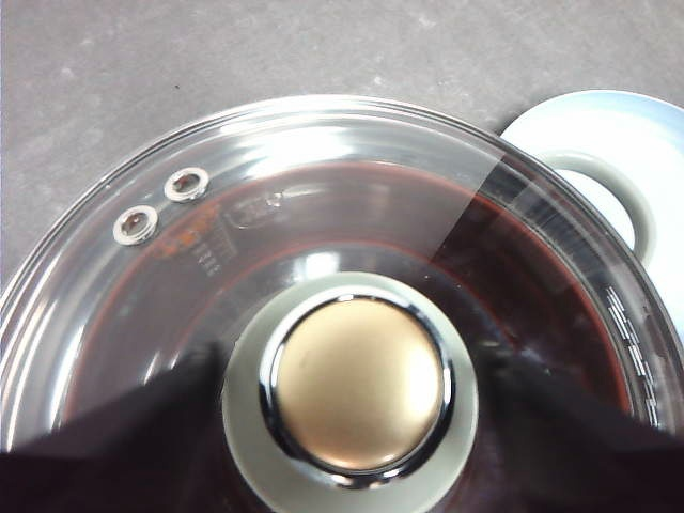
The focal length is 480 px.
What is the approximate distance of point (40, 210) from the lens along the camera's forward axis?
1.130ft

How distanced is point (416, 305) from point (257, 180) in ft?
0.332

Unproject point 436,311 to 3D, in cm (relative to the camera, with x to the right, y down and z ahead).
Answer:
(2.2, 1.4, 12.3)

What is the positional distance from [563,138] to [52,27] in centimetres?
42.1

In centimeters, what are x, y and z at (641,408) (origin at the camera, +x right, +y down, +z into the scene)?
(8.4, 4.4, 14.0)

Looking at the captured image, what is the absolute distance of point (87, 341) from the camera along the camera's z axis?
0.169m

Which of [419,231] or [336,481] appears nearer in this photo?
[336,481]

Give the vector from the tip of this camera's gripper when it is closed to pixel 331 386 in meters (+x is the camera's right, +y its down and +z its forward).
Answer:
(-0.004, 0.002, -0.024)

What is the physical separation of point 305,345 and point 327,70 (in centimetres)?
32.7

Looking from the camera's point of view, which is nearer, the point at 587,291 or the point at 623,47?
the point at 587,291

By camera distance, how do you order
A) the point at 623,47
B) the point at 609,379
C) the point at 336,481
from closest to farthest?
the point at 336,481
the point at 609,379
the point at 623,47

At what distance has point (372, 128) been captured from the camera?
194mm

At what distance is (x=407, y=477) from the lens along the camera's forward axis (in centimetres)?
10.8

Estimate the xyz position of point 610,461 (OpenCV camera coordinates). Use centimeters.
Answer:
(4.1, 3.2, 7.7)

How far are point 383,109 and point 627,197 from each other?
23.3cm

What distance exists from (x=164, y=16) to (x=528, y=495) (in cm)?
44.2

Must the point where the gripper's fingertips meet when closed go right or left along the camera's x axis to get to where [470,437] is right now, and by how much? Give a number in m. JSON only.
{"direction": "right", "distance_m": 0.028}

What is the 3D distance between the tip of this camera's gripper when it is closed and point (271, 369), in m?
0.029

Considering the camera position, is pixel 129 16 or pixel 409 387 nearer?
pixel 409 387

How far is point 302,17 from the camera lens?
16.19 inches

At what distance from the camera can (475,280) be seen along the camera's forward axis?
0.164 m

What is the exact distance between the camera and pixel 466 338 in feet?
0.537

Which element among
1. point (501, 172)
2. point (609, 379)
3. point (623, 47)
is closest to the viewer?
point (609, 379)

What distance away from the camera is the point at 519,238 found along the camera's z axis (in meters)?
0.162

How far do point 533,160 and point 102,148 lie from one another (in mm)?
317

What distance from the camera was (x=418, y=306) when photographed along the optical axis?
0.120 metres

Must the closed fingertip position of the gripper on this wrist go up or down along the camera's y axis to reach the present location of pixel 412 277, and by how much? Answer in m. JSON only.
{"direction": "up", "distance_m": 0.020}
